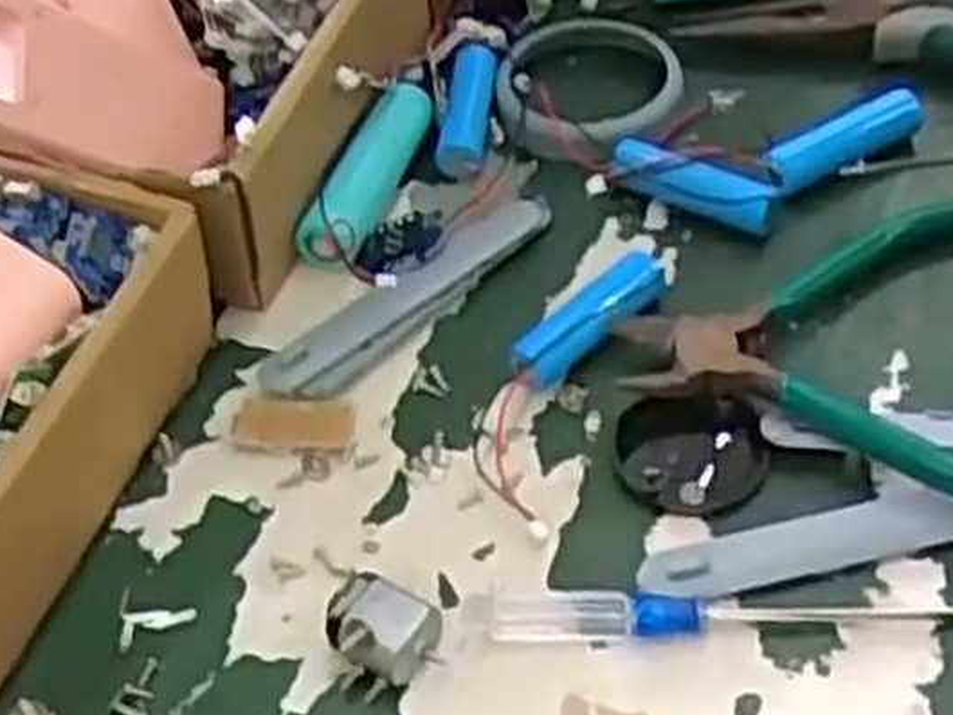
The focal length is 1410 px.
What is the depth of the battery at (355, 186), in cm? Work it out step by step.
Opposite edges: (422, 87), (315, 264)
Real span: about 6.1 cm
Span in the image = sqrt((422 - 315)^2 + (264 - 87)^2) = 207 px
Depth = focal length * real span / span in the image = 1410 * 6.1 / 207 = 41.6 cm
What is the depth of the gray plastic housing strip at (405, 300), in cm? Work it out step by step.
Opposite edges: (270, 394), (549, 209)
Real span: about 9.3 cm
Span in the image = sqrt((549 - 270)^2 + (394 - 209)^2) = 335 px
Depth = focal length * real span / span in the image = 1410 * 9.3 / 335 = 39.1 cm
